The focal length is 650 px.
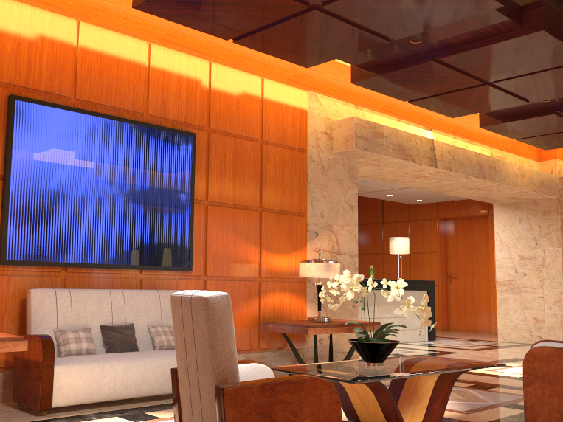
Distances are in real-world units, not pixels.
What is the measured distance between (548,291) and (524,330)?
895mm

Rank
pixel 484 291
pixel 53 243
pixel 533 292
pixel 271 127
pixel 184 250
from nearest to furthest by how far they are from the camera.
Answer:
pixel 53 243, pixel 184 250, pixel 271 127, pixel 533 292, pixel 484 291

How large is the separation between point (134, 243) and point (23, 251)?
1.10m

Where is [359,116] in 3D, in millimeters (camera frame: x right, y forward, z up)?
(1074, 9070, 1308)

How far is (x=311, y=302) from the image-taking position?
8.10 meters

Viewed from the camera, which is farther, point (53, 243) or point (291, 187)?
point (291, 187)

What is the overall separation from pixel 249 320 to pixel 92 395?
249 cm

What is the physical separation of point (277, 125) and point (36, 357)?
407 cm

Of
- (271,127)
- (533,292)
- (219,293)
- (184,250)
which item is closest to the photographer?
(219,293)

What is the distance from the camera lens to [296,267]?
7.88 meters

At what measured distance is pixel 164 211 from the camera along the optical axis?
651 cm

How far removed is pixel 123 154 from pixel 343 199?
11.2 feet

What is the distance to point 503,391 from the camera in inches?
260

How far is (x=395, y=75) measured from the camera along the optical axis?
7.16 metres

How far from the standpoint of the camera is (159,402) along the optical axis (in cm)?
550

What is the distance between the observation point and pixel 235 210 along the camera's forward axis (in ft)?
23.8

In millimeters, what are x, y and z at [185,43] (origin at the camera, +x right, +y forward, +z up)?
(-1030, 6959, 1804)

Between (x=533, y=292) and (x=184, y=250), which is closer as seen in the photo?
(x=184, y=250)

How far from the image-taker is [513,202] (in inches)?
524

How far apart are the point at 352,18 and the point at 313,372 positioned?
3172 mm

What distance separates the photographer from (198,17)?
5587 millimetres

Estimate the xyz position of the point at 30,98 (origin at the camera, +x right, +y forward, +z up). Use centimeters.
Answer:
(-218, 557, 98)

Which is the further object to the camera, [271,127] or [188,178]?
[271,127]
